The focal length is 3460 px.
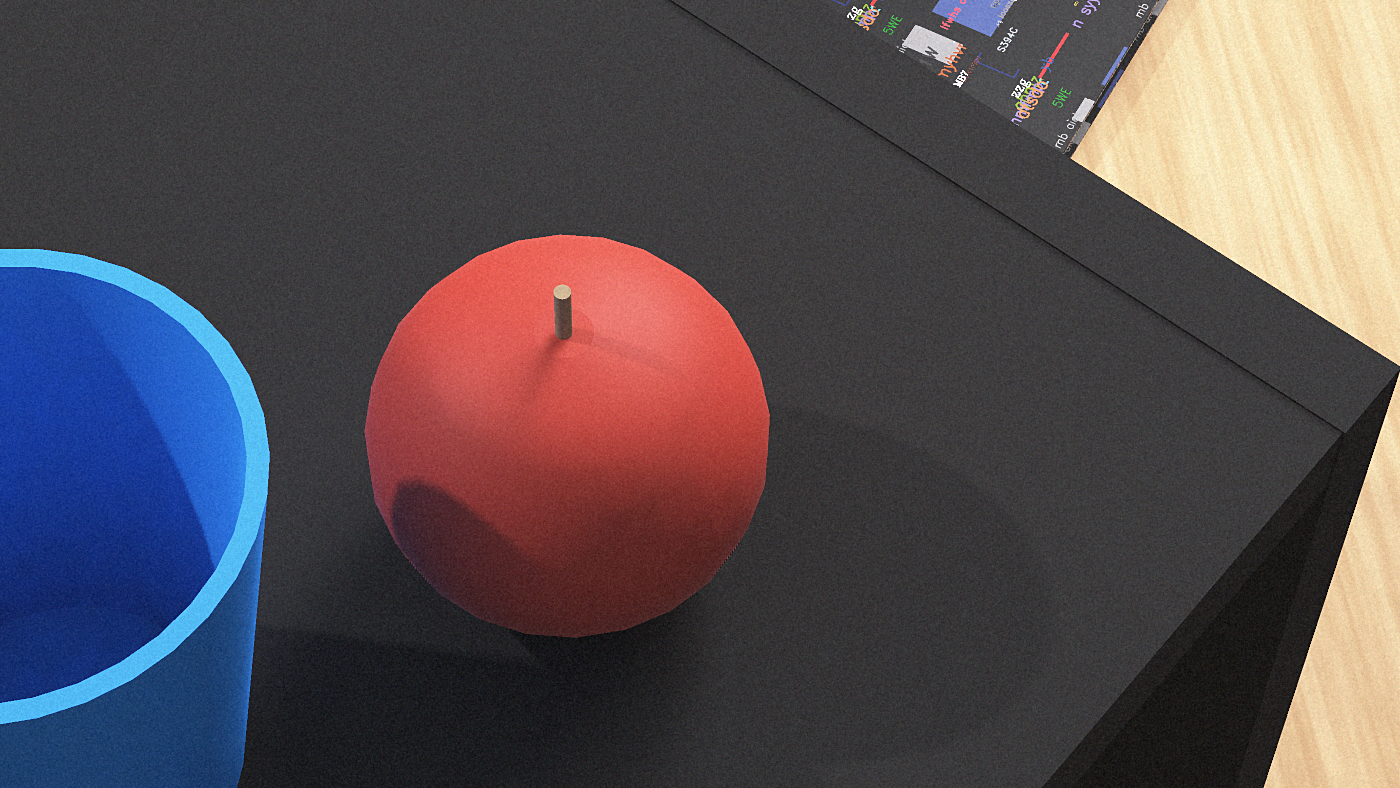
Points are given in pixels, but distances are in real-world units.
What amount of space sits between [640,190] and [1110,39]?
0.427 m

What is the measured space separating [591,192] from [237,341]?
6.4cm

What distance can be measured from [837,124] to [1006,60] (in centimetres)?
39.8

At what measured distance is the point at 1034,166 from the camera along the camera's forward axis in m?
0.579

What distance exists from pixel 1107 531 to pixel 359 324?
12.5 cm

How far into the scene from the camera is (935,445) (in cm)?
54.9

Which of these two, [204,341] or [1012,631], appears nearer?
[204,341]

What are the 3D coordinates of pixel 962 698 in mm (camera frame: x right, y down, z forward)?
(40, 46, 524)

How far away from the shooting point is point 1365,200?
962 mm

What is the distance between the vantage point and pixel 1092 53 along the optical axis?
3.200 ft

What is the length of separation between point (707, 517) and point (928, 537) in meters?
0.054

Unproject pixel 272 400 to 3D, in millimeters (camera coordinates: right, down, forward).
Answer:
(-68, 1, 552)

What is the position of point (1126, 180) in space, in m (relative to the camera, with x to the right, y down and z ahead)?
(0.119, -0.060, 0.965)

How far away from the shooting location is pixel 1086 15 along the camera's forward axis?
0.983 metres

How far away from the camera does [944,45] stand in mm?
976

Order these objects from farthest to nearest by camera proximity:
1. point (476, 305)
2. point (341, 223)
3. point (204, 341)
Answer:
point (341, 223) > point (476, 305) > point (204, 341)

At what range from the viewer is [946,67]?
972 mm

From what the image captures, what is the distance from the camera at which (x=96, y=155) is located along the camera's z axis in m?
0.578

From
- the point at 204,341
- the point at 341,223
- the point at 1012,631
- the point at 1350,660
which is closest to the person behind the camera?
the point at 204,341

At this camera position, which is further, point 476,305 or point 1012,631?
point 1012,631

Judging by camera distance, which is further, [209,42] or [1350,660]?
[1350,660]

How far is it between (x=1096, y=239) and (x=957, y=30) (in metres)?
0.416

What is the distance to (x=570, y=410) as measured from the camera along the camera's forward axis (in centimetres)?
48.8
